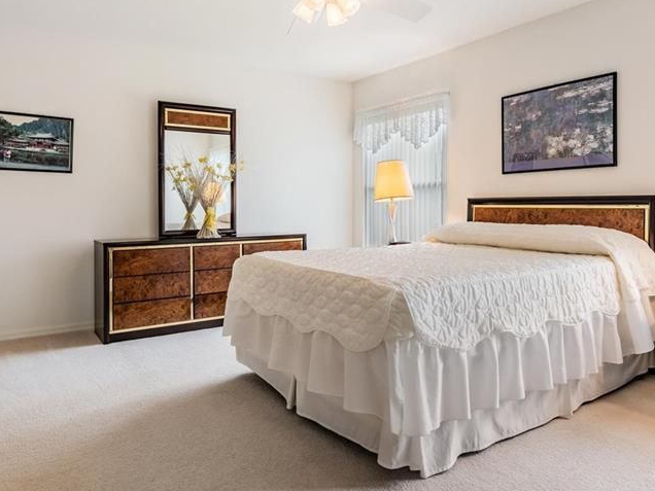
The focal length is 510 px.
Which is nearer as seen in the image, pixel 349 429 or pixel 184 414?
pixel 349 429

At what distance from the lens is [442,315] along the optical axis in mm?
2023

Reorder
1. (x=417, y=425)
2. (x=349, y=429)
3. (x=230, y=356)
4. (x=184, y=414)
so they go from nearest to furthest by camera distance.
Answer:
(x=417, y=425) → (x=349, y=429) → (x=184, y=414) → (x=230, y=356)

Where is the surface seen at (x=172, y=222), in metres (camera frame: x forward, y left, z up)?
(4.89, 1.42, 0.22)

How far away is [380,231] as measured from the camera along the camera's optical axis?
5.72 meters

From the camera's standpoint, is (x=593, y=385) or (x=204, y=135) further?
(x=204, y=135)

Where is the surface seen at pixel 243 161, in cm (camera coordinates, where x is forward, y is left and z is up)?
(531, 85, 88)

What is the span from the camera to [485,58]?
4.21 metres

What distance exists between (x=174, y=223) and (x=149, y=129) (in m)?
0.92

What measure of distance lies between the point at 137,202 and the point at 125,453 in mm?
2941

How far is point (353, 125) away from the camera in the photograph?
5.99m

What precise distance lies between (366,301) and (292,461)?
76 centimetres

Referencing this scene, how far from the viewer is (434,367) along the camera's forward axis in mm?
2006

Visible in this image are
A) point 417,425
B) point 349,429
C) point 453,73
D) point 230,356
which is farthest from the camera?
point 453,73

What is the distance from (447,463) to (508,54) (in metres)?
3.29

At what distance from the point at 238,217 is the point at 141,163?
1051 mm

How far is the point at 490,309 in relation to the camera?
84.8 inches

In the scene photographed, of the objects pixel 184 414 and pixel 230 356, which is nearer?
pixel 184 414

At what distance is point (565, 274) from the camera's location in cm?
248

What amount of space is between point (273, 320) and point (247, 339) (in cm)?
37

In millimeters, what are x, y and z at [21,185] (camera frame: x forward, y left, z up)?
(4419, 2494, 507)

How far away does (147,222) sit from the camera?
4920mm

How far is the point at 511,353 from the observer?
223cm
